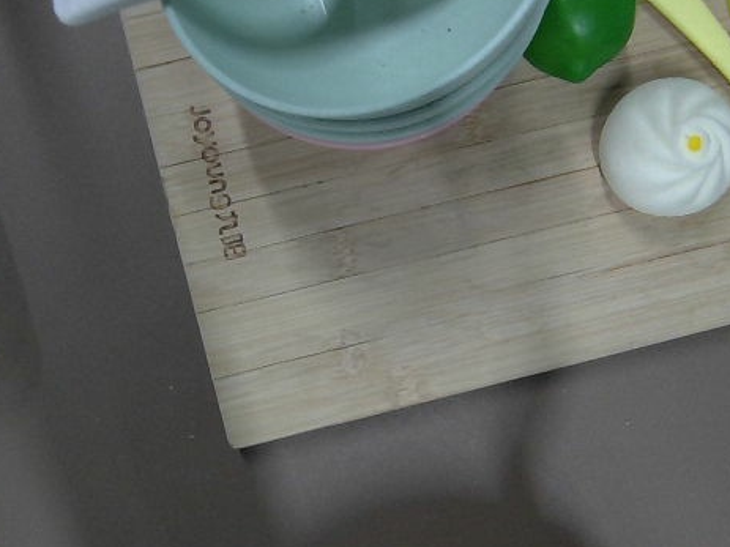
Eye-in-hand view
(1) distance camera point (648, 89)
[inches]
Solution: 11.9
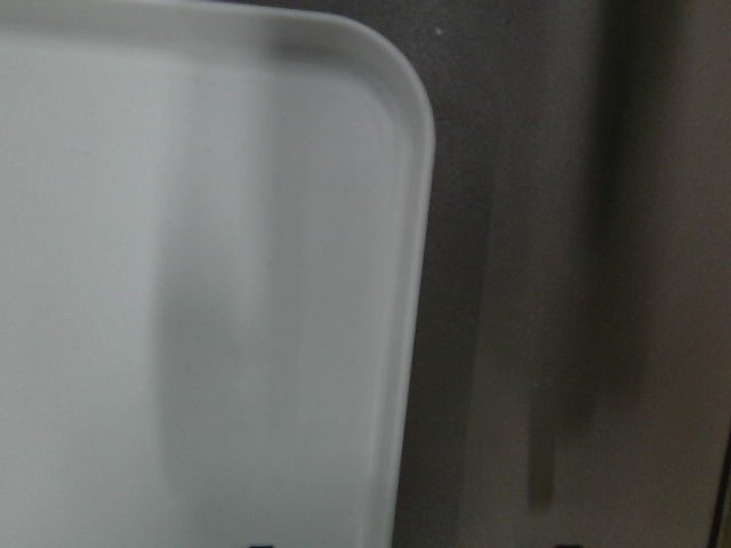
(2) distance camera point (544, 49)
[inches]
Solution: 6.2
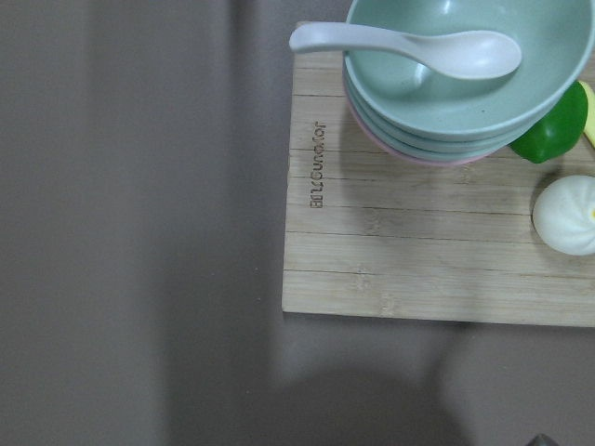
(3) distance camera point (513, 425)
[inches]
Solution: 13.4
